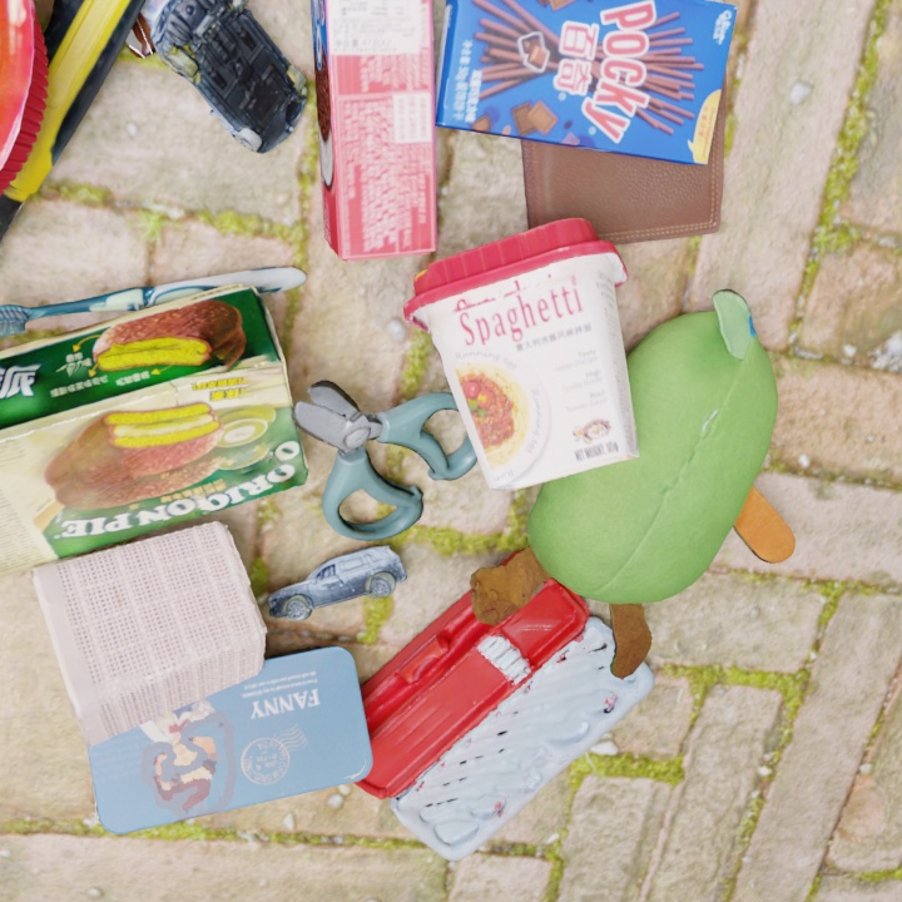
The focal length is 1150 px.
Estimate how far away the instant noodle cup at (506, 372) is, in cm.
62.8
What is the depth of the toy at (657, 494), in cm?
71.6
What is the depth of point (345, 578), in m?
0.705
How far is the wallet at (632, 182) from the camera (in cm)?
66.4
